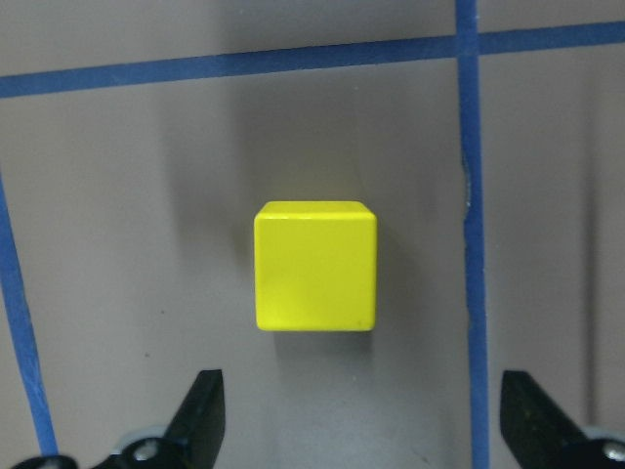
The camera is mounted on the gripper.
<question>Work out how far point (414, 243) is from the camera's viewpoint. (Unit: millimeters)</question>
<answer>228 mm</answer>
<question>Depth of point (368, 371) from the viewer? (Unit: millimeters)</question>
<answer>239 mm</answer>
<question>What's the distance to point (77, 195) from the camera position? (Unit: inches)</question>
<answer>8.8 in</answer>
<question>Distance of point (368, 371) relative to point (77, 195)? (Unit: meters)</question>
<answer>0.172 m</answer>
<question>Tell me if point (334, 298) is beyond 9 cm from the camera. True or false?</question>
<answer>True</answer>
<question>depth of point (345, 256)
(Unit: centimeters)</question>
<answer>17.9 cm</answer>
